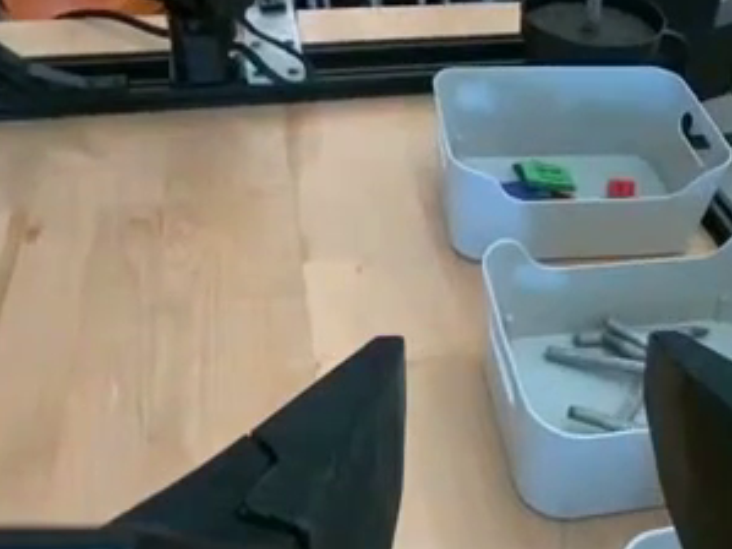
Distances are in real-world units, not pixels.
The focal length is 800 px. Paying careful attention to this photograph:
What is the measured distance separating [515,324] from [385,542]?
15.86 inches

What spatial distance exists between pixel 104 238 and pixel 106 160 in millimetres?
97

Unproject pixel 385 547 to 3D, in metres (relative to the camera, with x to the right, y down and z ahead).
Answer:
(0.002, 0.031, 0.091)

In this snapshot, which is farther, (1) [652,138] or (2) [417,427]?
(1) [652,138]

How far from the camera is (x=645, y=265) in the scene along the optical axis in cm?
46.2

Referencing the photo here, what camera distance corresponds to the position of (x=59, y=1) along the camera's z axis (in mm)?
2178

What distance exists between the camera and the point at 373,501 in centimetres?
8.3

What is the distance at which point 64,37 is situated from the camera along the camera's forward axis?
29.94 inches

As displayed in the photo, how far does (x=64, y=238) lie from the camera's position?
567mm

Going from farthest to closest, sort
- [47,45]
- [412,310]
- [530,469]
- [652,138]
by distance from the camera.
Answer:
[47,45] → [652,138] → [412,310] → [530,469]

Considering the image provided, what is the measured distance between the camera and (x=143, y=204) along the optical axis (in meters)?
0.597

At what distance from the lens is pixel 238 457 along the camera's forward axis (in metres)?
0.072

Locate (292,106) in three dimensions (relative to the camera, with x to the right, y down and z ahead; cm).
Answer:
(-6.3, -14.7, 69.7)

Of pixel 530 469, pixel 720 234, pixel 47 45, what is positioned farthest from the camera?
pixel 47 45

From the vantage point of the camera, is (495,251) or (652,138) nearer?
(495,251)

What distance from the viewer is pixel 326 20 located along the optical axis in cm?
81.1

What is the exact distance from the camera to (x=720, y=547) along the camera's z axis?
3.18 inches

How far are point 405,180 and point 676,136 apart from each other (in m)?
0.215

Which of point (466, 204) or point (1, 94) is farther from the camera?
point (1, 94)

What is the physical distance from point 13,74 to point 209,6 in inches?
6.59

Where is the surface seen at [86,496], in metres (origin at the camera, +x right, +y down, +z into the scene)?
(-0.140, 0.111, 0.422)

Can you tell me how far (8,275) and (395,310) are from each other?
253 mm

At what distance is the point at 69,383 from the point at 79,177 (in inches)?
8.01
